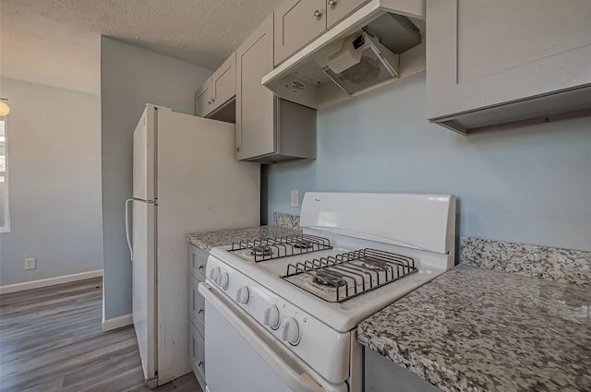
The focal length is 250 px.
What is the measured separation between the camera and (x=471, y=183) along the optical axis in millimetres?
975

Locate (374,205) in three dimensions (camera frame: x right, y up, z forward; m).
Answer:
(0.36, -0.04, 1.16)

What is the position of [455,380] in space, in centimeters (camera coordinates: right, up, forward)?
(25, -29, 39)

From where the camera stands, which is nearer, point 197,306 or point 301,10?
point 301,10

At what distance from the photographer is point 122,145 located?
2.24 metres

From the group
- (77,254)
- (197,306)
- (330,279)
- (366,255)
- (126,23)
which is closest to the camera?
(330,279)

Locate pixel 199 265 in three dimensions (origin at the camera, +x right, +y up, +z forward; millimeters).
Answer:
(-558, -404, 1467)

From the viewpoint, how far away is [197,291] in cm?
150

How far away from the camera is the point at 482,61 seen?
68cm

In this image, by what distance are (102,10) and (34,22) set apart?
634mm

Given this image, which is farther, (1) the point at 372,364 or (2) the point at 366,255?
(2) the point at 366,255

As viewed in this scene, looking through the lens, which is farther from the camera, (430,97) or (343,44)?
(343,44)

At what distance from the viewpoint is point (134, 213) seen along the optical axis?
2.03 meters

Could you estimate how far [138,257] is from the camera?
1.82m

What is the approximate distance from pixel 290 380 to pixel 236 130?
5.18ft

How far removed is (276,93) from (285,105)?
126mm

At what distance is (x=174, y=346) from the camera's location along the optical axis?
158 cm

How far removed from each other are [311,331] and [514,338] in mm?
407

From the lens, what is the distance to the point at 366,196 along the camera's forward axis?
3.94 feet

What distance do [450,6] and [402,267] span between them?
844 millimetres

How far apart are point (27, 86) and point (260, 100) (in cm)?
334

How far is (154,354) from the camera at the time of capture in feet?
4.97

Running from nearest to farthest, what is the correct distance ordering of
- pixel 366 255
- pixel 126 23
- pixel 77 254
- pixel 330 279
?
pixel 330 279 < pixel 366 255 < pixel 126 23 < pixel 77 254
